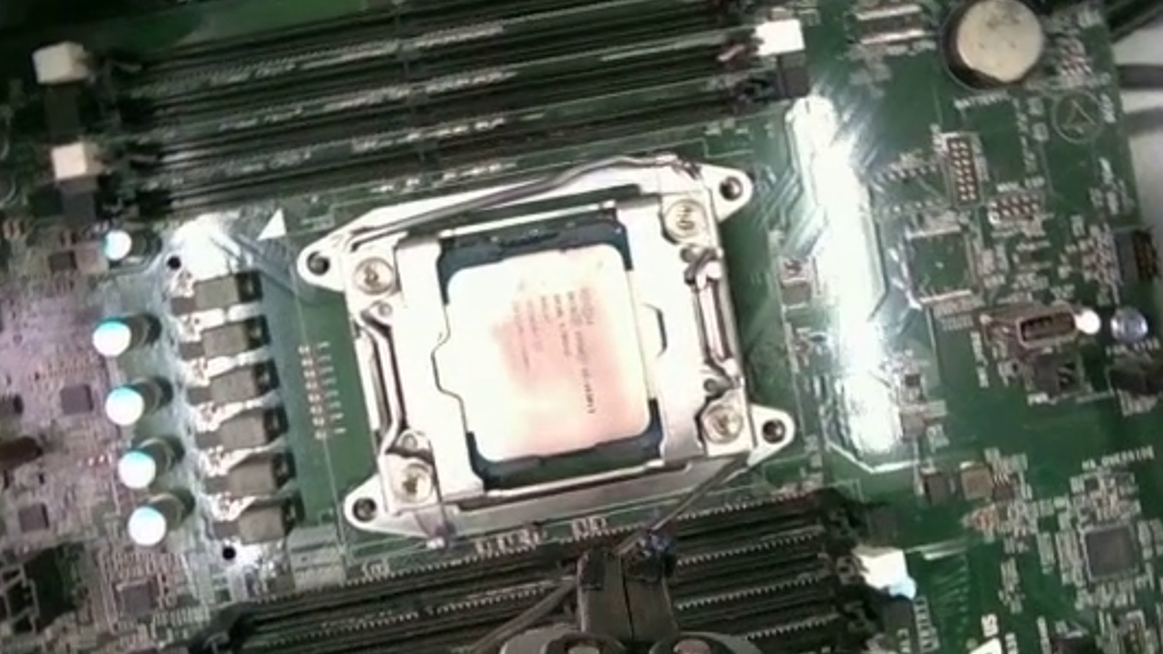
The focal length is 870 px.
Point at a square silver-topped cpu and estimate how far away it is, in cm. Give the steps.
Position in the image: (545, 337)
Edge pixels: (364, 382), (731, 311)
Span in pixels = √((731 − 364)² + (382 − 311)²) = 374 px
Physical span ≈ 8.4 cm
Depth = focal length × physical span ÷ span in pixels = 870 × 8.4 ÷ 374 = 19.5 cm
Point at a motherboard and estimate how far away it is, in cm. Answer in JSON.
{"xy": [307, 309], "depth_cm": 19.6}
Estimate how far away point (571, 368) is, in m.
0.190
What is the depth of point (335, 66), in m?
0.194
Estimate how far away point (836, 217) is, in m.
0.201
